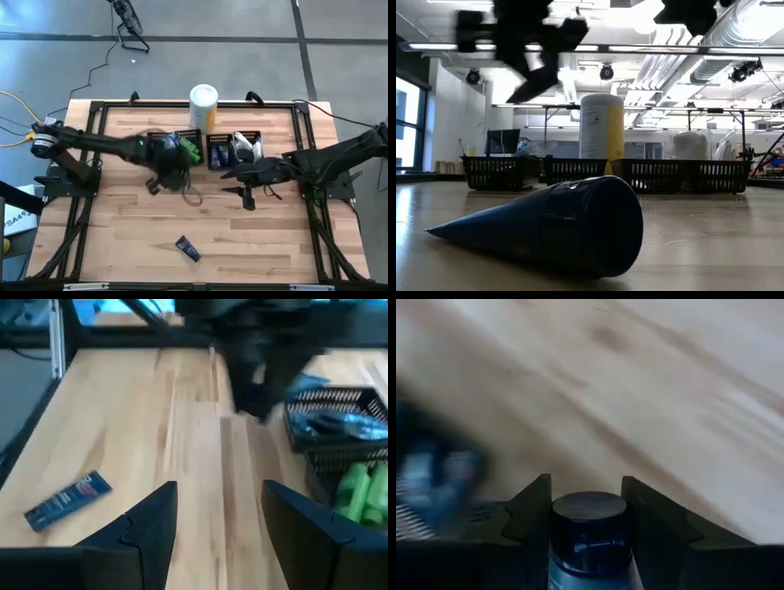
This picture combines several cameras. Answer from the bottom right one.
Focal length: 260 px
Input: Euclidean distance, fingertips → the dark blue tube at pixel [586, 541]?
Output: 1.2 inches.
